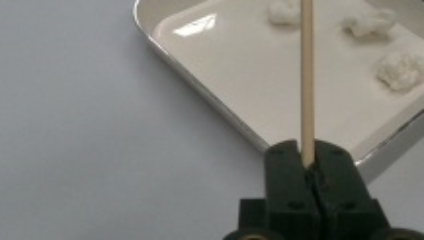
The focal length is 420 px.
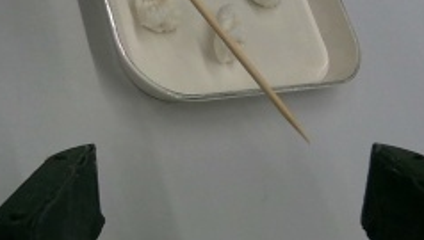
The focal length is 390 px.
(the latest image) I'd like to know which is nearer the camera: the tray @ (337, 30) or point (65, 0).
point (65, 0)
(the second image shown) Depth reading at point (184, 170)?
0.168 m
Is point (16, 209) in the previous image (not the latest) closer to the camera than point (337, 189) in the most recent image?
yep
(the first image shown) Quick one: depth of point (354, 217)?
0.071 m
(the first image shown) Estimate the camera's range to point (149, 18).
0.239 m
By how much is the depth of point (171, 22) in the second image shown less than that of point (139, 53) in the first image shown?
0.051 m
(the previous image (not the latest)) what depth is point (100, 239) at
0.162 m
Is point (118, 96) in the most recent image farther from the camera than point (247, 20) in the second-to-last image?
nope
